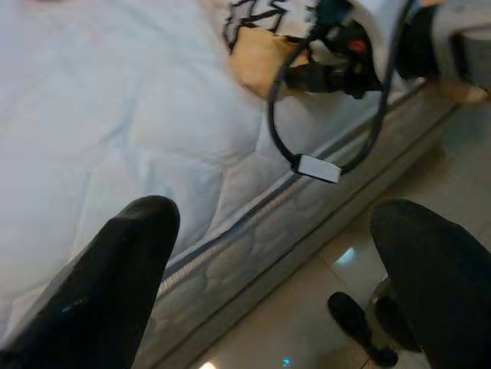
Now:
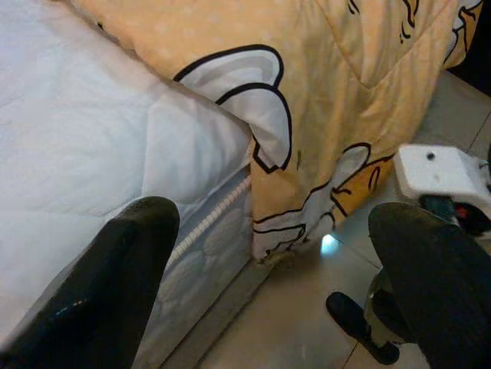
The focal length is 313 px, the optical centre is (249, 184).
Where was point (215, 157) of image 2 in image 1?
hidden
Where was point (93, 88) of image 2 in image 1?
[37, 138]
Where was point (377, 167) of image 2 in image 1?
hidden
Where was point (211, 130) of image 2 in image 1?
hidden
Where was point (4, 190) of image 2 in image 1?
out of view
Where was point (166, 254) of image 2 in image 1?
on the gripper
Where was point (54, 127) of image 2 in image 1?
out of view
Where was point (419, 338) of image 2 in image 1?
on the gripper
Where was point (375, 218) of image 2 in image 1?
on the gripper
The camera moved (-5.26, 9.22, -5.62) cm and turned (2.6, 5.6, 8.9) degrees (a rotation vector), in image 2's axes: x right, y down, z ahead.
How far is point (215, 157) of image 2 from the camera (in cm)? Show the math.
Same point in image 1: hidden, so can't triangulate
Depth by eye: about 29.8 cm
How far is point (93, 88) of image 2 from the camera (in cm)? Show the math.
Same point in image 1: (37, 138)
Lens distortion: small
With the camera's turn undone = (37, 138) rotated by (-2.6, -5.6, -8.9) degrees = (-14, 188)
Shift in x = -14 - 93 = -107 px
Pixels from centre = -14 - 249 = -263 px
Depth = (focal length * move right - pixels from centre * move ahead) / shift = (313 * (-5.26) - (-263) * (-5.62)) / (-107) = (-1646.38 - 1478.06) / (-107) = -3124.44 / (-107) = 29.2 cm
